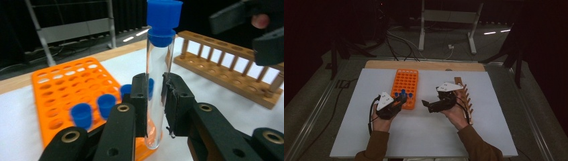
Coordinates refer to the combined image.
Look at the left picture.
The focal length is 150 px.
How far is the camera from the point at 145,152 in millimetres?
170

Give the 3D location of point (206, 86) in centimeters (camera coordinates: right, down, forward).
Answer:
(14.7, 1.4, 33.0)

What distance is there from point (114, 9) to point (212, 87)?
2.157 metres

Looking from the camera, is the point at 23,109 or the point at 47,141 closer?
the point at 47,141

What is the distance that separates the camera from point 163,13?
0.060 metres

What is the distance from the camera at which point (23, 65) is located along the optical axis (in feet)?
5.135

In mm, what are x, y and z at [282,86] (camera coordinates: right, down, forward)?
(328, 14, 336)

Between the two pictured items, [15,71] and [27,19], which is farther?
[27,19]

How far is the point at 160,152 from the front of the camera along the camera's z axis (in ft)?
0.677

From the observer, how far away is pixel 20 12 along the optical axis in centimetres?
157.5

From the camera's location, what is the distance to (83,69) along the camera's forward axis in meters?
0.295

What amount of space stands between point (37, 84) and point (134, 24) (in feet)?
8.019

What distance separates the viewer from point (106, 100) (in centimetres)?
12.1

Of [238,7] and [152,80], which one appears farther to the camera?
[238,7]

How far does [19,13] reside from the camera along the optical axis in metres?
1.574

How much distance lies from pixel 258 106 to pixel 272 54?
23.0 cm

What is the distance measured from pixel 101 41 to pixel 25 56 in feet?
3.336
